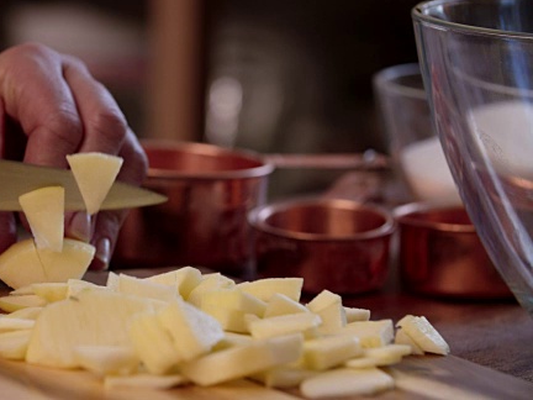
In the real world, how wide is the copper measuring cup at [207, 204]? Reply in plain English.
Answer:
My estimate is 7.3 centimetres.
How far does the diced apple piece at [242, 359] extend at its longest? Reply in plain English.
Answer:
4.6 centimetres end to end.
What's the distance from my viewpoint to the copper measuring cup at [207, 204]? Reply in plain English.
Answer:
90.2 centimetres.
Depth reading at the diced apple piece at [242, 359]? Reply in plain English.
Answer:
Roughly 68.5 centimetres.
